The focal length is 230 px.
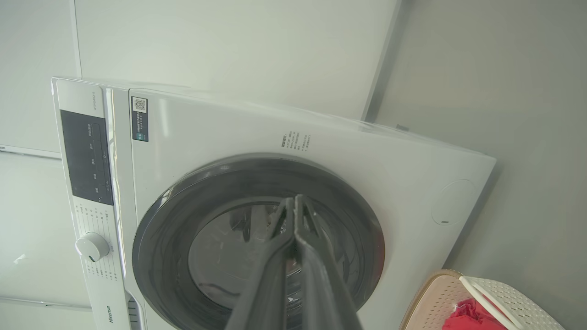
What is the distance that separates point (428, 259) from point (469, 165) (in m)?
0.209

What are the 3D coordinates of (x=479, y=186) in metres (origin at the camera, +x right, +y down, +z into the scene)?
(0.357, 0.006, 0.425)

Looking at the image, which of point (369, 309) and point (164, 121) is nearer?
point (164, 121)

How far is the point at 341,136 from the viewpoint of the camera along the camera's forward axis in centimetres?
36.2

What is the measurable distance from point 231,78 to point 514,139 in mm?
784

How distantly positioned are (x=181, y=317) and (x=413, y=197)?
492 millimetres

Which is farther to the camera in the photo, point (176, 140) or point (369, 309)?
point (369, 309)

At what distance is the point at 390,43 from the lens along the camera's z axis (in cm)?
80.7

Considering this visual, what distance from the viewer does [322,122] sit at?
1.178ft

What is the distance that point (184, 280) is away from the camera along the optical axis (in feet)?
1.428

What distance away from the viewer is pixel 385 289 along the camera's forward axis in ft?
1.610

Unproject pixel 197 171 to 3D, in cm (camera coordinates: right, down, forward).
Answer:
(-14.1, -1.7, 33.4)

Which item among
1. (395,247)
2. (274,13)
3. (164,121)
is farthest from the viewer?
(274,13)

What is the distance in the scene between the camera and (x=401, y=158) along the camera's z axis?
38.7 cm

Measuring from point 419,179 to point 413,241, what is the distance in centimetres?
13.3

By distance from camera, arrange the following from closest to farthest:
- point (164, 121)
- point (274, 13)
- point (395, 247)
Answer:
point (164, 121), point (395, 247), point (274, 13)

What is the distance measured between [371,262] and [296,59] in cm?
69.6

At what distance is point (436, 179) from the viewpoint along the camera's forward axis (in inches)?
16.11

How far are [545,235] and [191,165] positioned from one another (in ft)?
1.907

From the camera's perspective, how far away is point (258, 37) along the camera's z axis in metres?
0.748

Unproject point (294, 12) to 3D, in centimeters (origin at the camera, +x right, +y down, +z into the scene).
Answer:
(0.4, -56.2, 73.5)

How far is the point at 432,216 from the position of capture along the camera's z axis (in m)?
0.436
